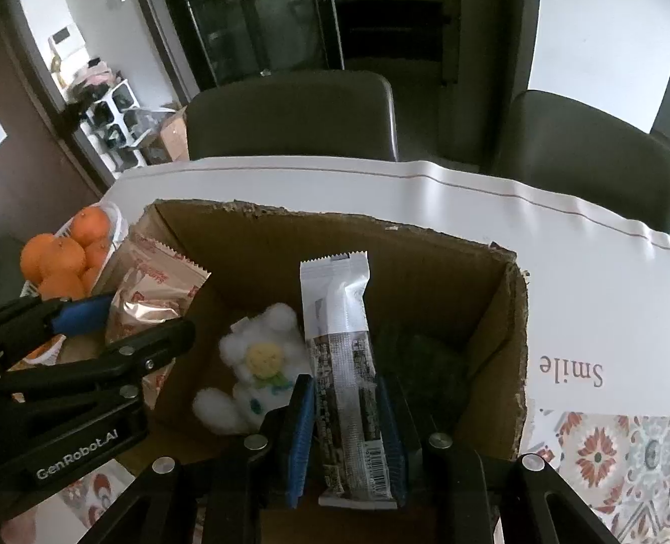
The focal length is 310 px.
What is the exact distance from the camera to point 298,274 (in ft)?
0.650

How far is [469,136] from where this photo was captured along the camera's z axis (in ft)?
4.350

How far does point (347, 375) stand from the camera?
11.1 centimetres

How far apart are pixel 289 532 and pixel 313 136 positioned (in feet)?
1.503

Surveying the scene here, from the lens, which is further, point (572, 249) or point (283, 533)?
point (572, 249)

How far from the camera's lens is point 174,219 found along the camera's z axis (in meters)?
0.196

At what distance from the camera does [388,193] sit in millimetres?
375

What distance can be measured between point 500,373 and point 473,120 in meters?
1.488

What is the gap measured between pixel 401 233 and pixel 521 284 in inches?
2.35

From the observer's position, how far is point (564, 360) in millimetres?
225

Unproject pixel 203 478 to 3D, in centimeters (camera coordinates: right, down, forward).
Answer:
(-3.6, 5.3, 6.2)

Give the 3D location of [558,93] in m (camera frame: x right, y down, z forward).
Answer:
(0.804, -0.692, 0.778)

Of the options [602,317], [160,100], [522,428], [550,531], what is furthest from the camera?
[160,100]

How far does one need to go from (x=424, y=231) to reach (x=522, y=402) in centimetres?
8.5

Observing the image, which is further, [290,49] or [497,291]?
[290,49]

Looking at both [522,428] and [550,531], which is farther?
[522,428]

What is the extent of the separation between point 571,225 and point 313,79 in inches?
15.78

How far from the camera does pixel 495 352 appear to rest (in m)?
0.131

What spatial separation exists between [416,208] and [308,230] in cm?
22.9

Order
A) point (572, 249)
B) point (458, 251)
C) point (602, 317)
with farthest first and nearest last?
point (572, 249), point (602, 317), point (458, 251)

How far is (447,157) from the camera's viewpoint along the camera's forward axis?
1477 millimetres

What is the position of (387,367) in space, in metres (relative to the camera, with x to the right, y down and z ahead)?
(0.035, 0.063, 0.196)

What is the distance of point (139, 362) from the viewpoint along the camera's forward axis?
101 millimetres
